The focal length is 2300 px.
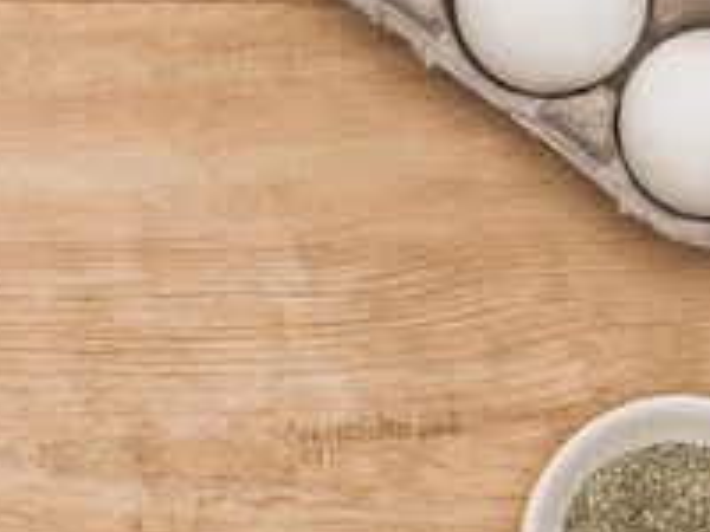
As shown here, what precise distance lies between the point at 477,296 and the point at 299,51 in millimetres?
117

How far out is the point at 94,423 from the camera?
881mm

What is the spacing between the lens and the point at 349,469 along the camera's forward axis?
875mm

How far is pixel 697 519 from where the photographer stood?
864 millimetres

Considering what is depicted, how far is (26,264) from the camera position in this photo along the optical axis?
0.89 m

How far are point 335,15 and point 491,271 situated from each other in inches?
4.6

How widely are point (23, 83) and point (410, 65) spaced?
5.9 inches

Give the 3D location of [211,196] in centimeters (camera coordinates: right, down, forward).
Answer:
(-6, -3, 89)

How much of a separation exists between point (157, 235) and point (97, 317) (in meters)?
0.04

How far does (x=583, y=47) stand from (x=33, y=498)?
27 centimetres

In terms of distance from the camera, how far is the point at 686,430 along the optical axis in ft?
2.84

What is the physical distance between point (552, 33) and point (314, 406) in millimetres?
175

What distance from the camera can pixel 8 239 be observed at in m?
0.89

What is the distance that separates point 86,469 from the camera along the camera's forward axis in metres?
0.88

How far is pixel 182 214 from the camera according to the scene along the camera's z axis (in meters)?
0.89

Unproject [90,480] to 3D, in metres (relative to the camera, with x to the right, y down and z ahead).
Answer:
(-0.10, 0.08, 0.88)

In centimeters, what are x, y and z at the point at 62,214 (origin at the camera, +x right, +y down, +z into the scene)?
(-11, -2, 89)

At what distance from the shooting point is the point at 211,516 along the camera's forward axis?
0.88m
